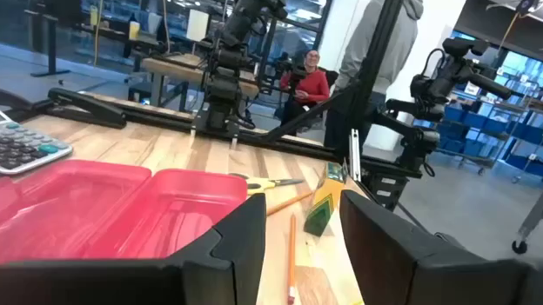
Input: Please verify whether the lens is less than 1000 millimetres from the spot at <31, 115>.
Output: Yes.
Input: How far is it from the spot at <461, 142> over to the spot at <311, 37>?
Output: 2888 millimetres.
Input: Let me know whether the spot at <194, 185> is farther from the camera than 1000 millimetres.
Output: No.
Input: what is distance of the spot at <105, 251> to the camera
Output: 303 millimetres.
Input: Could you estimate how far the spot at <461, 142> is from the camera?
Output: 4381 millimetres.
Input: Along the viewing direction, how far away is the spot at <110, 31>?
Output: 3187 millimetres.
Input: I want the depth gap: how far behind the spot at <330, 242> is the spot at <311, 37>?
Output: 3475 millimetres.
